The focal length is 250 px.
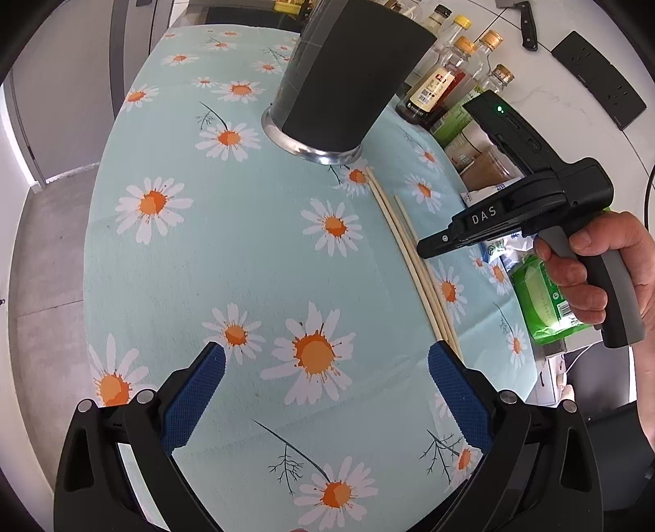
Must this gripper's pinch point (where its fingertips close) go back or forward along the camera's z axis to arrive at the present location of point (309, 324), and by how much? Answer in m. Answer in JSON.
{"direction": "forward", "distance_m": 0.035}

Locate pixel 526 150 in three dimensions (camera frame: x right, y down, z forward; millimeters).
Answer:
(126, -79, 111)

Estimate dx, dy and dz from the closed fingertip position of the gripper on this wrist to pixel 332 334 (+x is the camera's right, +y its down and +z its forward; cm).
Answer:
(0.2, 0.6, 3.9)

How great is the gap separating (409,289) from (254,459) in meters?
0.180

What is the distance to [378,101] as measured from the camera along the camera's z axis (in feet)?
0.607

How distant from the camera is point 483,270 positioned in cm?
28.2

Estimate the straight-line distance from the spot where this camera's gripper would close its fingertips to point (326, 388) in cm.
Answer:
4.5

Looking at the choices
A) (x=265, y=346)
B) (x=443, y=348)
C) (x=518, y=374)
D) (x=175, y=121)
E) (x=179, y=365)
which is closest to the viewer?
(x=443, y=348)

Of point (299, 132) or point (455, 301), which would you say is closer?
point (299, 132)

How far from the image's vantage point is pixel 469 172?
1.091ft

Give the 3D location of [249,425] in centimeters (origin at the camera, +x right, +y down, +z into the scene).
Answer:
(-4.7, 8.9, 12.4)

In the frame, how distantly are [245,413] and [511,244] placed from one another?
0.368 meters

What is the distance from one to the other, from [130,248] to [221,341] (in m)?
0.090

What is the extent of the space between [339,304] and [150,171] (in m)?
0.187

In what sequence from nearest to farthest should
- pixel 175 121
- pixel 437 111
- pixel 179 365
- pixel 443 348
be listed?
pixel 443 348 < pixel 179 365 < pixel 175 121 < pixel 437 111

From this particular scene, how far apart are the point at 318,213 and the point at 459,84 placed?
1.216 feet

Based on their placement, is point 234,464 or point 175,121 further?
point 175,121

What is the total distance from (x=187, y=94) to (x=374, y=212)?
0.257m

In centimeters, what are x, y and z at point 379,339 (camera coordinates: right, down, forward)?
(3.7, 4.9, 18.3)

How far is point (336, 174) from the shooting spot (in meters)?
0.233

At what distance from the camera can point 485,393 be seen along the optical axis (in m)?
0.065

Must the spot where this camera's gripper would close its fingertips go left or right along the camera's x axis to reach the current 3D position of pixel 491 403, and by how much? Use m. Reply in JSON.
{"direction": "right", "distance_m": 0.051}

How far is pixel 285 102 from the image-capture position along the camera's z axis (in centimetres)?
19.1

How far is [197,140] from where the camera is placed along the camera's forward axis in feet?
0.605

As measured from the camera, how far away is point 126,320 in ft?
0.379

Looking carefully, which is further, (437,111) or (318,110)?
(437,111)

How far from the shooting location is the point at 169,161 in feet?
0.543
